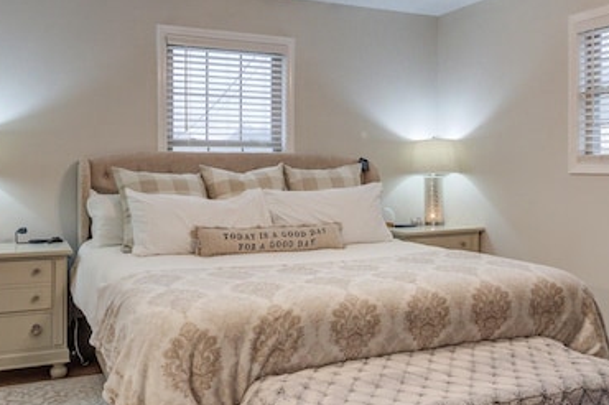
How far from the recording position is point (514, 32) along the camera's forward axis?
4393mm

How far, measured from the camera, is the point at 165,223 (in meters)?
3.29

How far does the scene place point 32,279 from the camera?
11.1 feet

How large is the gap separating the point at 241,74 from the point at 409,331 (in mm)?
2749

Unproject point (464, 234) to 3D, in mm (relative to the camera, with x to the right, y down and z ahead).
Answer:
(1221, 243, 4627)

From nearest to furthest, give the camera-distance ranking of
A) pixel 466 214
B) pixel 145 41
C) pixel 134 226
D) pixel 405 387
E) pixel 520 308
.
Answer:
1. pixel 405 387
2. pixel 520 308
3. pixel 134 226
4. pixel 145 41
5. pixel 466 214

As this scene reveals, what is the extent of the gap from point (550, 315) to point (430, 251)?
894mm

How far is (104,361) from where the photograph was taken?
276 centimetres

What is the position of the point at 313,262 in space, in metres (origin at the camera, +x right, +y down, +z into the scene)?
(0.04, 0.29, 2.97)

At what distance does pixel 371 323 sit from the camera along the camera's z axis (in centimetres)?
224

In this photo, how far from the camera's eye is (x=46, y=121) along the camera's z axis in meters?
3.88

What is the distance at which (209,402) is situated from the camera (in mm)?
1981

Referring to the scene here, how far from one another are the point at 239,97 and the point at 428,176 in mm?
1725

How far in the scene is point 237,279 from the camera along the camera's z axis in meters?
2.49

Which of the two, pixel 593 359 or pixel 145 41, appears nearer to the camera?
pixel 593 359

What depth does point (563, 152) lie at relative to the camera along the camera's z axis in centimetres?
404

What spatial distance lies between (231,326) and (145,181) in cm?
192

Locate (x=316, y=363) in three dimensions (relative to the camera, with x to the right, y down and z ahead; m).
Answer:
(0.04, 0.57, 2.15)

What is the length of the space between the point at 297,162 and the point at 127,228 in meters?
1.47

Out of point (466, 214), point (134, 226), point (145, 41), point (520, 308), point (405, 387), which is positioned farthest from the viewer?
point (466, 214)

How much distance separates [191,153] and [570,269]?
8.70ft

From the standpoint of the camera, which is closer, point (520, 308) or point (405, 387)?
point (405, 387)

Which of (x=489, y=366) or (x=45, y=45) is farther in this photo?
(x=45, y=45)
